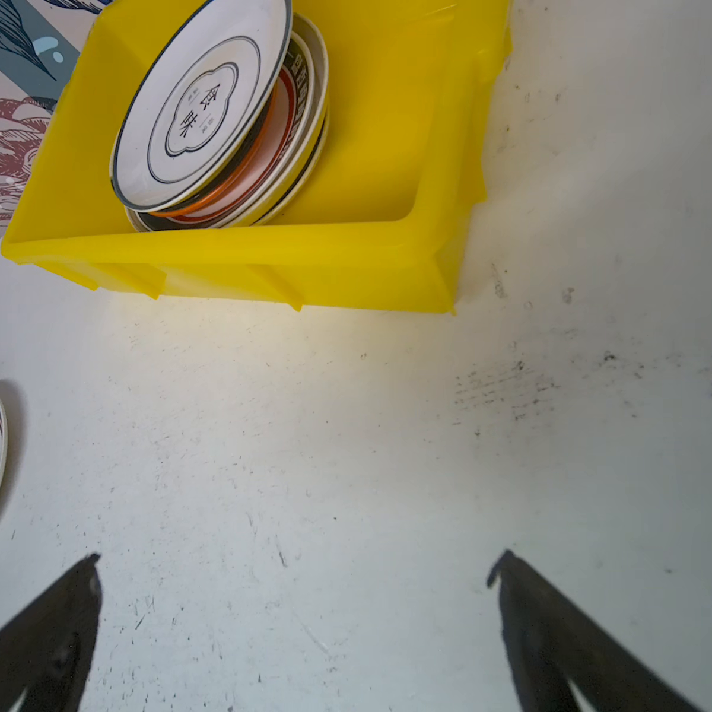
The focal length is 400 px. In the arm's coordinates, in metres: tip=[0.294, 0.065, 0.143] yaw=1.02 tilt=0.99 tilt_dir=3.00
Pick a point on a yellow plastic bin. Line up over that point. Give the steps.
Yellow plastic bin: at (364, 245)
Spot straight below the gripper: (435, 553)
Gap right in the picture ~ 0.013 m, ignoring height (the point only appears left of the landing spot because of the viewpoint)
Gap up in the picture ~ 0.102 m
Picture right, in the arm's axes = (cos(yaw), sin(yaw)) = (cos(1.02), sin(1.02)) = (0.523, 0.852)
Picture up, in the arm's axes = (-sin(yaw), cos(yaw)) = (-0.852, 0.523)
Move = gap right * picture right + gap up * picture up = 0.013 * (0.523, 0.852) + 0.102 * (-0.852, 0.523) = (-0.080, 0.064) m
New position = tip + move = (0.294, 0.065) + (-0.080, 0.064) = (0.214, 0.129) m
Distance to move = sqrt((-0.080)**2 + 0.064**2) = 0.102 m
Lined up already (within 0.02 m)? 0.102 >= 0.02, so no
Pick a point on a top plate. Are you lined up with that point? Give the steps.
Top plate: at (209, 80)
Spot straight below the gripper: (435, 553)
Gap right in the picture ~ -0.107 m
Gap up in the picture ~ 0.306 m
Picture right, in the arm's axes = (cos(yaw), sin(yaw)) = (cos(1.02), sin(1.02)) = (0.523, 0.852)
Picture up, in the arm's axes = (-sin(yaw), cos(yaw)) = (-0.852, 0.523)
Move = gap right * picture right + gap up * picture up = -0.107 * (0.523, 0.852) + 0.306 * (-0.852, 0.523) = (-0.317, 0.069) m
New position = tip + move = (0.294, 0.065) + (-0.317, 0.069) = (-0.023, 0.134) m
Distance to move = sqrt((-0.317)**2 + 0.069**2) = 0.324 m
Lined up (within 0.02 m)? 0.324 >= 0.02, so no
